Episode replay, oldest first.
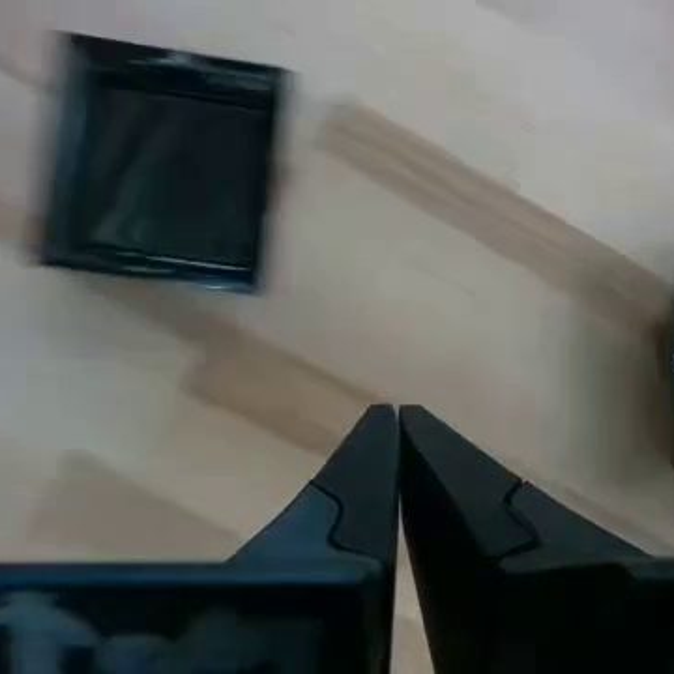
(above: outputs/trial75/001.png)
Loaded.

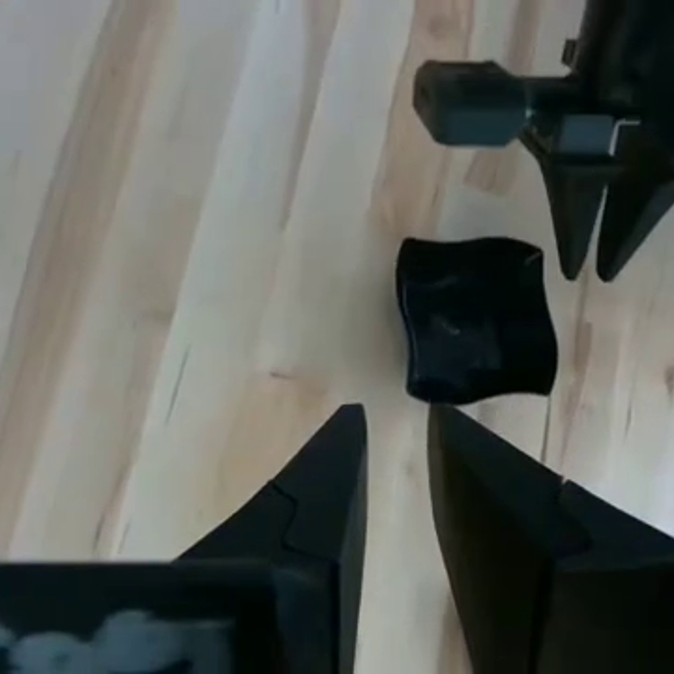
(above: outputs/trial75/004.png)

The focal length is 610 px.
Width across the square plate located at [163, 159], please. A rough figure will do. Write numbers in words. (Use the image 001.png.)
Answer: Six centimetres
